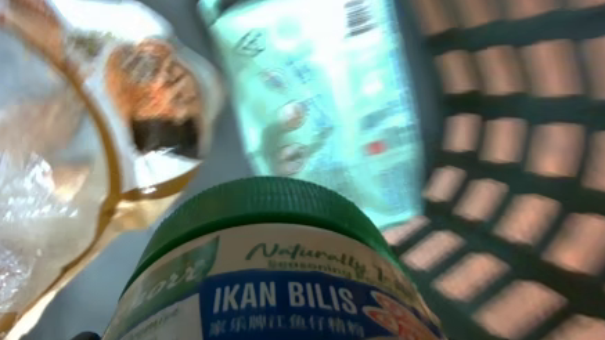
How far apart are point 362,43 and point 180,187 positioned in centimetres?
9.5

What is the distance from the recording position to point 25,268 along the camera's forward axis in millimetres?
135

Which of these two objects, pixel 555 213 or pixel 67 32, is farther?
pixel 555 213

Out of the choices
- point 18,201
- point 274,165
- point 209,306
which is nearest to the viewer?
point 209,306

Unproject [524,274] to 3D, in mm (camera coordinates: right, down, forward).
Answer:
(77, 37, 161)

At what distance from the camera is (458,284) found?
0.172 meters

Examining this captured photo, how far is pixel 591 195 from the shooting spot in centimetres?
15.8

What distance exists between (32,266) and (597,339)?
173 mm

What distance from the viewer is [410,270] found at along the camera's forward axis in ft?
0.619

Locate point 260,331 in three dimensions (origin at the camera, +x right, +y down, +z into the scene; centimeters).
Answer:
(-0.6, 2.2, 6.0)

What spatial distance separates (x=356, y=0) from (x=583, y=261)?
125 mm

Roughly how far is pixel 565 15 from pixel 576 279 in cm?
8.3

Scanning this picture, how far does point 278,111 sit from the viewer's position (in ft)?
0.609

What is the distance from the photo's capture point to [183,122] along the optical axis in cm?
14.6

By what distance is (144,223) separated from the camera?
15.0 cm

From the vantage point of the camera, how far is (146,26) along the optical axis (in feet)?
0.471

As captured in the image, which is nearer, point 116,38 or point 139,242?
point 116,38

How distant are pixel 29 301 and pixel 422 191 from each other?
17.0 cm

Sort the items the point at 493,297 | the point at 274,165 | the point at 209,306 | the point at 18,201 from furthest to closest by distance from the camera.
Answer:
the point at 274,165 → the point at 493,297 → the point at 18,201 → the point at 209,306

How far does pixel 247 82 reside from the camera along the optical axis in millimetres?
182

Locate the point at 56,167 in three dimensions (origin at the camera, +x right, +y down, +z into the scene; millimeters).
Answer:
(-78, -1, 137)

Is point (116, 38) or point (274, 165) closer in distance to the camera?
point (116, 38)

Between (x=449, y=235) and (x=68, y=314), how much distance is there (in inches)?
6.84
